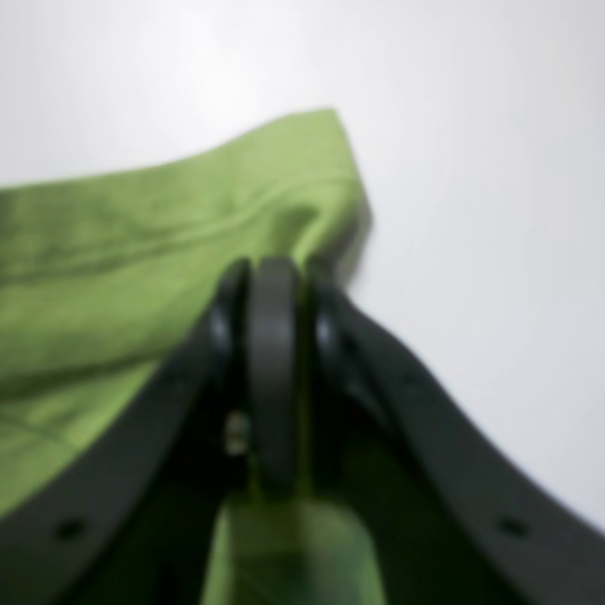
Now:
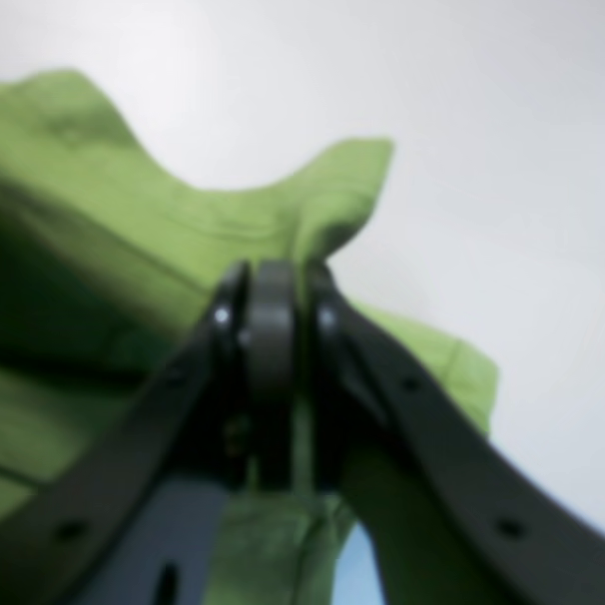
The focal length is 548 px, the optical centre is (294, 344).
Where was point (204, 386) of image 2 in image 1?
on the gripper
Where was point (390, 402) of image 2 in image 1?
on the gripper
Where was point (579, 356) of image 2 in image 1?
out of view
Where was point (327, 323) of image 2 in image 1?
on the gripper
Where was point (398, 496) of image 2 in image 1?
on the gripper
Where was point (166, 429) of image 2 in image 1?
on the gripper
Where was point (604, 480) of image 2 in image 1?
out of view
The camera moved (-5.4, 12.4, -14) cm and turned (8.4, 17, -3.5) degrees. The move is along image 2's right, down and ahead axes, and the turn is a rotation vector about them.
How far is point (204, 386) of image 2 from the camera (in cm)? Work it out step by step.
In image 1: it moves with the camera, so can't triangulate
Estimated depth ≈ 8.6 cm
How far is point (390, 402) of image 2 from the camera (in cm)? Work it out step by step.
In image 1: it moves with the camera, so can't triangulate
Estimated depth ≈ 7.9 cm
